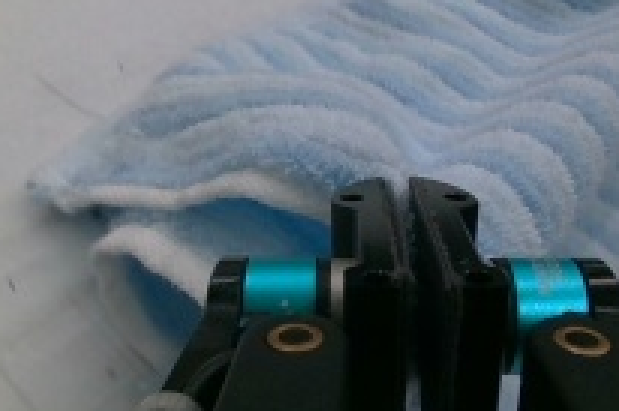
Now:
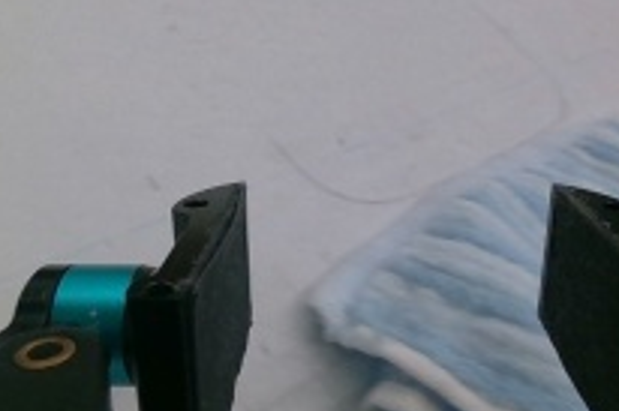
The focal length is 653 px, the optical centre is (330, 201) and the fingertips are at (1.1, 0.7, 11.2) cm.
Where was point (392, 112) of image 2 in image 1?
[184, 31]
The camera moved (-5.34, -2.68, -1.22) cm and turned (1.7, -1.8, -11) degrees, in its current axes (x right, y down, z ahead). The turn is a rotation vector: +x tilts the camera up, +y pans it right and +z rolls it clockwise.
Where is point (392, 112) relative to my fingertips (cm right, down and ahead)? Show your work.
In image 1: (184, 31)
Lens distortion: small
Corrected for the turn = (184, 31) rotated by (-1.7, 1.8, 11) degrees = (239, 30)
Shift in x = 239 − 392 = -153 px
Pixels from centre = 239 − 330 = -91 px
Depth = (focal length × move right − pixels from centre × move ahead) / shift = (653 × (-5.34) − (-91) × (-1.22)) / (-153) = (-3487.02 − 111.02) / (-153) = -3598.04 / (-153) = 23.5 cm
Right of the camera = (x − centre x) × depth / focal length = (392 − 330) × 23.5 / 653 = 2.2 cm
Down from the camera = (y − centre y) × depth / focal length = (112 − 201) × 23.5 / 653 = -3.2 cm
From the fingertips = (right, down, depth) − fingertips = (2.2, -3.2, 23.5) − (1.1, 0.7, 11.2) = (1.1, -3.9, 12.3) cm
Between the fingers? no
